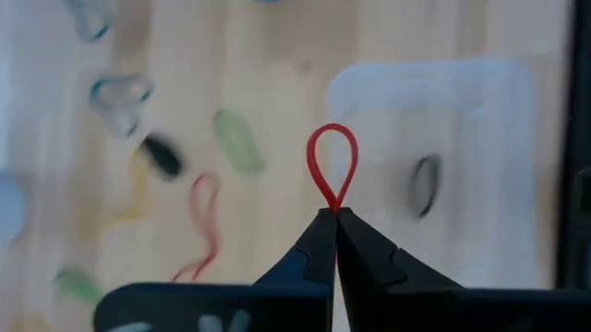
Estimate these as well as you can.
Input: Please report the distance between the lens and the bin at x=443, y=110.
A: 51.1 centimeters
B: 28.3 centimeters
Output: B
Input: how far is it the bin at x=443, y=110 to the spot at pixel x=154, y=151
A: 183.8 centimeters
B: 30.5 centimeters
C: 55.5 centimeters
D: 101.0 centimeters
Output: B
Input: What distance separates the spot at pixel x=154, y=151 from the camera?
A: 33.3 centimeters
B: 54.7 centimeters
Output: A
